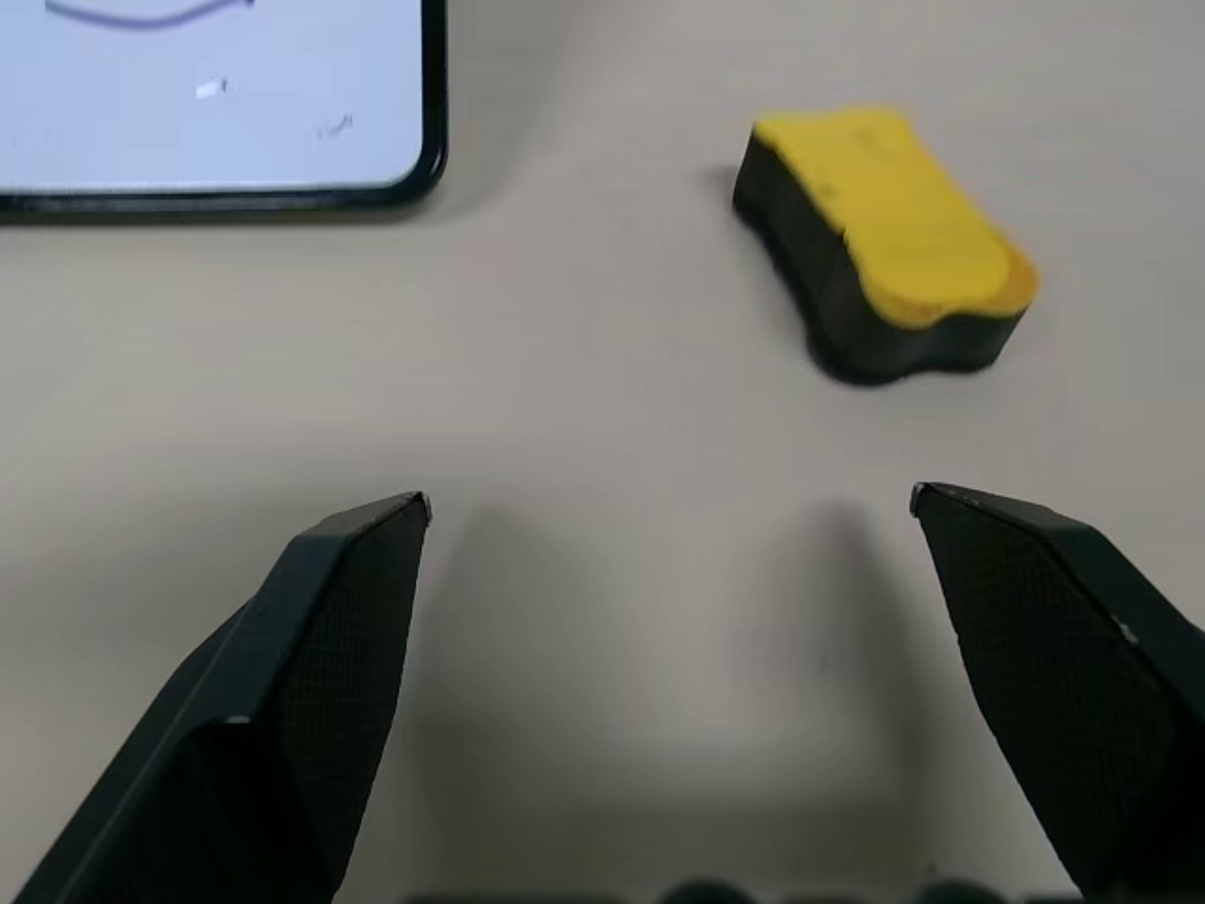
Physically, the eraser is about 65 mm in length.
